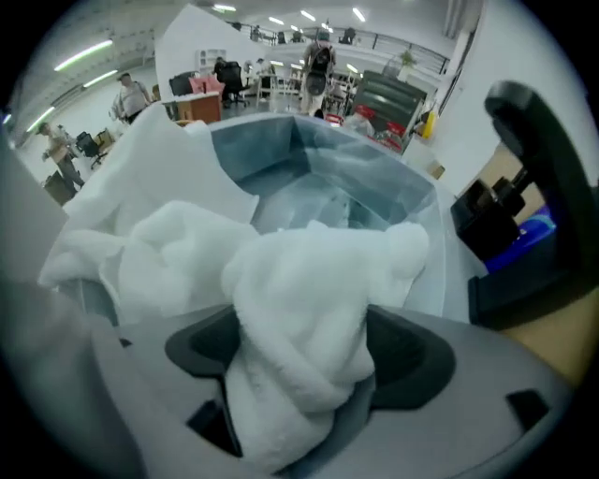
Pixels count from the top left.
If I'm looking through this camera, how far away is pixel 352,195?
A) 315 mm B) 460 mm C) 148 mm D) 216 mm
A
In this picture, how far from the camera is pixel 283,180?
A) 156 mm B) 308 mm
B
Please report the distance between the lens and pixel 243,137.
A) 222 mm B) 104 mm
A
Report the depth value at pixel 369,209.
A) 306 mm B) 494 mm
A
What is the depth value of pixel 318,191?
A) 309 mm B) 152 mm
A
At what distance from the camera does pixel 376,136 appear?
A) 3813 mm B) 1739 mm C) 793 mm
C
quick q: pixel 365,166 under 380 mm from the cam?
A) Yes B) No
A
